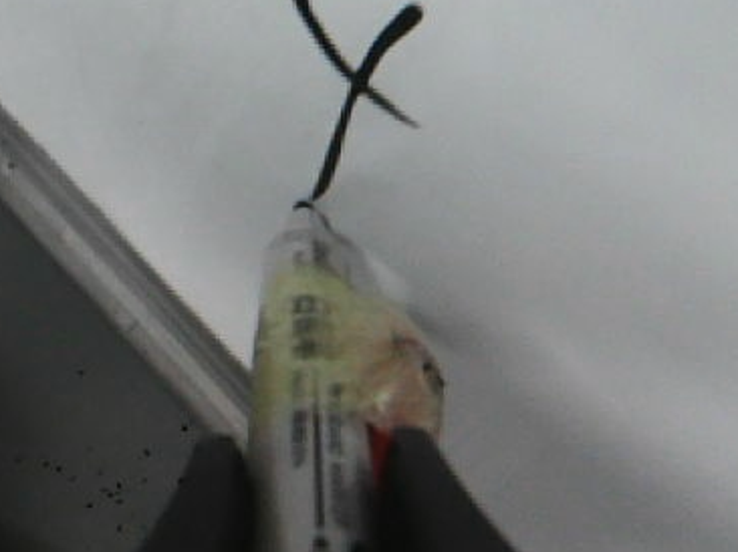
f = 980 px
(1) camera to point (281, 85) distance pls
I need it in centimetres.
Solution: 19.7 cm
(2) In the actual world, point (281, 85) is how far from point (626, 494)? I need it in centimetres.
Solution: 10.1 cm
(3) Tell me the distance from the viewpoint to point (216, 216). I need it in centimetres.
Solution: 21.4 cm
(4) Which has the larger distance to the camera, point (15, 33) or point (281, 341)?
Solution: point (15, 33)
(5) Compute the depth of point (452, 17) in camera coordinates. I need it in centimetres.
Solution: 17.5 cm
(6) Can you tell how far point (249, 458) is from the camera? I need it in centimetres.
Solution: 10.9 cm
